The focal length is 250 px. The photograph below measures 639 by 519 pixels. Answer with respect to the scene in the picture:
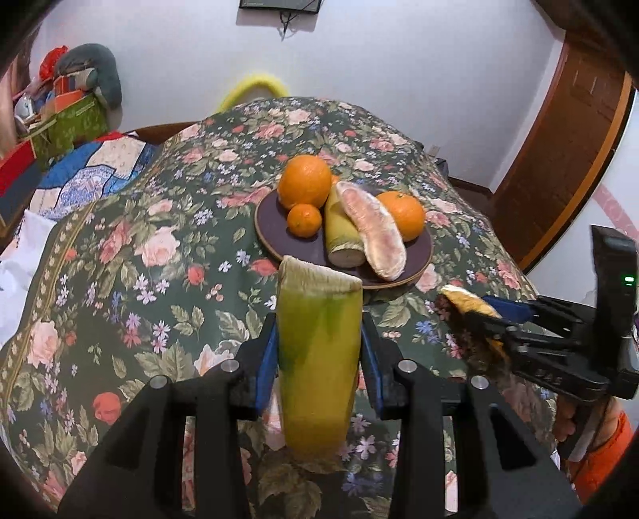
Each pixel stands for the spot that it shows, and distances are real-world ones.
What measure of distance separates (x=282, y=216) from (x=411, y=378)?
22.0 cm

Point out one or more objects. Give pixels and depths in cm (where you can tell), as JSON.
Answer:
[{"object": "wooden door", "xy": [567, 139]}, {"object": "peeled pomelo segment", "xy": [372, 235], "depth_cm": 20.8}, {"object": "dark plate", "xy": [279, 239], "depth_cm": 22.4}]

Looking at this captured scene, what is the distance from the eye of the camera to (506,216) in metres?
1.683

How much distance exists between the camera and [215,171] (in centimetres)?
35.0

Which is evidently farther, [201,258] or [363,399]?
[201,258]

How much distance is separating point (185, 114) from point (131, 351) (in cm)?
145.4

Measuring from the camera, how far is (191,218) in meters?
0.225

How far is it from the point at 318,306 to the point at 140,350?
12.8 cm

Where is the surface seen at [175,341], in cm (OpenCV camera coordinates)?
(-9.9, 5.8, 14.1)

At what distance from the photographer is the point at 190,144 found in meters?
0.425

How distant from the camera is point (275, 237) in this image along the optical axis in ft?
0.736

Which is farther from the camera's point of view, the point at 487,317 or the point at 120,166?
the point at 120,166

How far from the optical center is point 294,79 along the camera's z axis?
1073mm

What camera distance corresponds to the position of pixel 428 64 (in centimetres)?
103.3

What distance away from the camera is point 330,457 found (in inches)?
4.47

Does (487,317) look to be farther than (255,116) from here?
No

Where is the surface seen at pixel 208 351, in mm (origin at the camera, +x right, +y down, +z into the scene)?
(-76, 64, 147)

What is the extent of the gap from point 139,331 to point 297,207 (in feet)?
0.572
